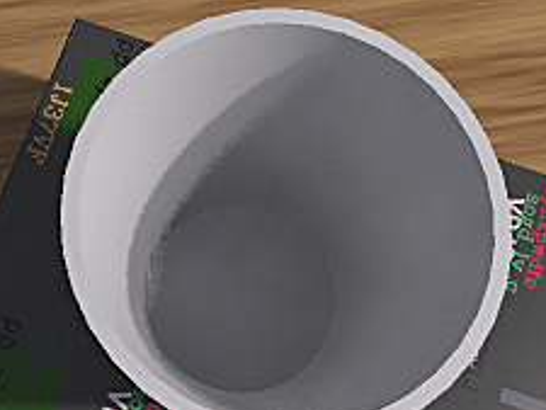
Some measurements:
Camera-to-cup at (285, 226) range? approximately 24.4cm
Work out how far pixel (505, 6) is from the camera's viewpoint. approximately 34.0cm
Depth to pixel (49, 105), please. approximately 24.8cm
